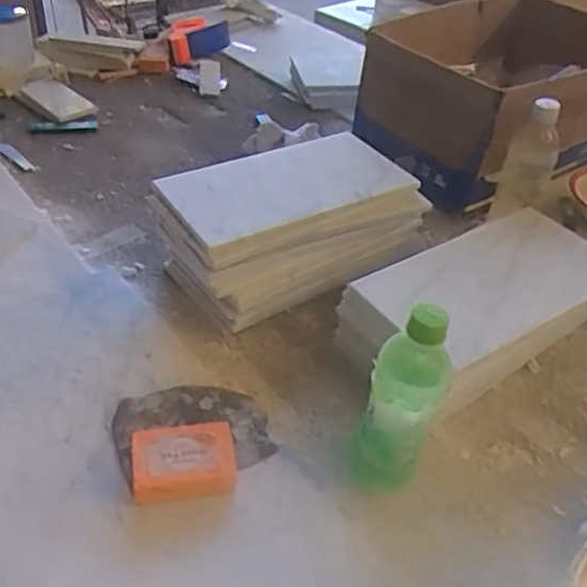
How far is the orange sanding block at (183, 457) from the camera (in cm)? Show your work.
Edges: (131, 462), (236, 462)
Real size ≈ 9.8 cm
Size in the image = 236 − 131 = 105 px
Focal length ≈ 650 px
Distance = focal length × real size ÷ size in the image = 650 × 9.8 ÷ 105 = 60.7 cm
